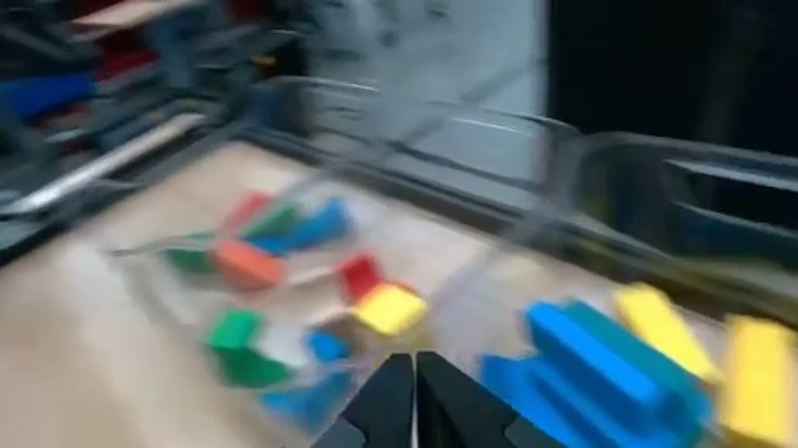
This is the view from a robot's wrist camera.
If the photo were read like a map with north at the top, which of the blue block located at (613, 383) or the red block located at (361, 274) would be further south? the blue block
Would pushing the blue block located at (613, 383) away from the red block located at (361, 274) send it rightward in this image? yes
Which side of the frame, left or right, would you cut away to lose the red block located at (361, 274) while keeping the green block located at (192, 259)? right
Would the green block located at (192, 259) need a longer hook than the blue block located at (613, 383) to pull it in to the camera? yes
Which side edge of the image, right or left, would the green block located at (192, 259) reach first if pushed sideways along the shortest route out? left
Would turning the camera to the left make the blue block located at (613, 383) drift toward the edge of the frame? yes
